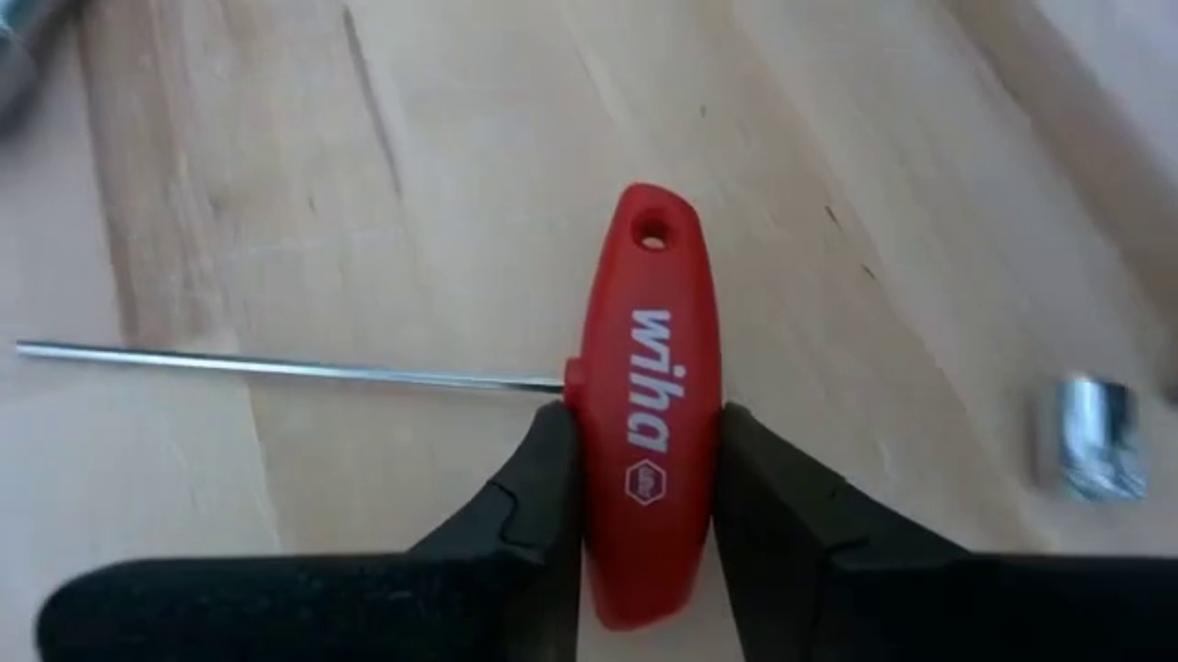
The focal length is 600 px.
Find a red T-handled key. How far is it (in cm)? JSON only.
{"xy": [645, 370], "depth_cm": 9.7}
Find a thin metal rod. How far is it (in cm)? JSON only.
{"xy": [39, 350], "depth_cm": 10.2}
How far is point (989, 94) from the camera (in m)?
0.153
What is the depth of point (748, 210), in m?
0.132
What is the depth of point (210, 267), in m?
0.111
